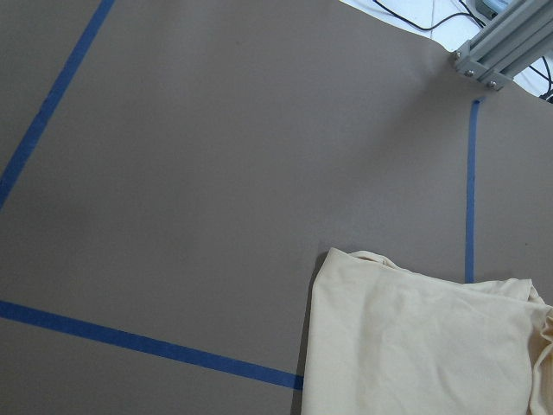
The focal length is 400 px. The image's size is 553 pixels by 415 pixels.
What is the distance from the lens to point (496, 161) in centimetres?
45.0

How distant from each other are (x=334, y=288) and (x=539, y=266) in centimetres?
24.7

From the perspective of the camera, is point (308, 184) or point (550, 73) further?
point (550, 73)

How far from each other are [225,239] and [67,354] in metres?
0.13

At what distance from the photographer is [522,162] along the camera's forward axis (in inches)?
18.24

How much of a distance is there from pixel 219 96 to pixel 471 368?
32.1 cm

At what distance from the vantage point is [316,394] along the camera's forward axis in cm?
29.5

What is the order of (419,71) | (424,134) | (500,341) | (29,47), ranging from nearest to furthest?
1. (29,47)
2. (500,341)
3. (424,134)
4. (419,71)

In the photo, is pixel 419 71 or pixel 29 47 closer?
pixel 29 47

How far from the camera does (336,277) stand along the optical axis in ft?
1.10

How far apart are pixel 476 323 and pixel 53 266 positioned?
343mm

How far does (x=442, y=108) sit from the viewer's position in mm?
449

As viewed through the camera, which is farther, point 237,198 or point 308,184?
point 308,184

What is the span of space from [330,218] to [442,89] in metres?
0.23

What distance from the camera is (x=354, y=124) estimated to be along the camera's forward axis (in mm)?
401

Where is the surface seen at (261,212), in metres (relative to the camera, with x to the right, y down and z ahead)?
(-0.013, 0.002, 0.337)

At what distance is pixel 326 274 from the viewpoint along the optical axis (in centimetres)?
33.2

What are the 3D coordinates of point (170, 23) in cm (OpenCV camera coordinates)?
(-9.8, -17.1, 36.9)

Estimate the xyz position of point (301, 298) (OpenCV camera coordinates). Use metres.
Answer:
(0.020, 0.072, 0.324)

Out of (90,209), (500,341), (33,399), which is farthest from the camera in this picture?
(500,341)

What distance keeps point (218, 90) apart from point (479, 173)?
0.29 metres

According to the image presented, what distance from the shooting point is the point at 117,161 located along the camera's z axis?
31.2 centimetres

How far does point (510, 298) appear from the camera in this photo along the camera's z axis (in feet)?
1.22
